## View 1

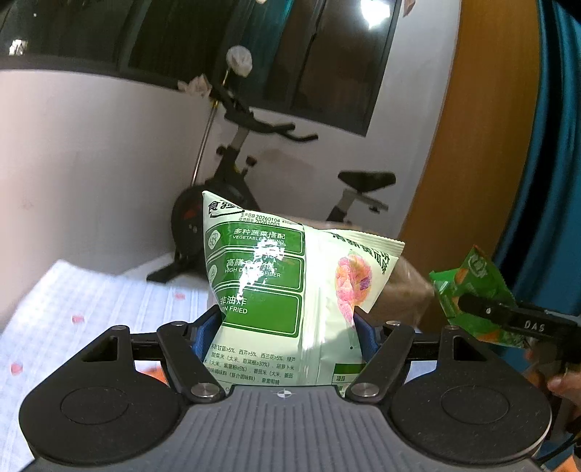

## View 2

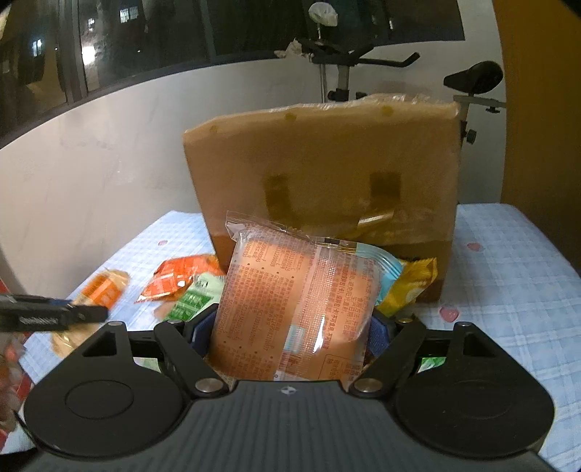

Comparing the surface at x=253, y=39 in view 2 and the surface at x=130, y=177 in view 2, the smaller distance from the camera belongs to the surface at x=130, y=177 in view 2.
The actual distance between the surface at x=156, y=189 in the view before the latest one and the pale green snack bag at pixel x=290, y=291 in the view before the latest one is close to 136.4 cm.
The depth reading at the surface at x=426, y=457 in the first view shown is 3.5 cm.
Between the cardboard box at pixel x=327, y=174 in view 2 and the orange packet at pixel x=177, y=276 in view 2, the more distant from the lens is the orange packet.
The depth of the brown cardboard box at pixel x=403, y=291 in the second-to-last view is 29.6 cm.
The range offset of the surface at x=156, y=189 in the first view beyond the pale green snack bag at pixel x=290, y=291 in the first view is 114.3 cm.
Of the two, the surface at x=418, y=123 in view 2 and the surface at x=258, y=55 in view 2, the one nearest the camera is the surface at x=418, y=123 in view 2.
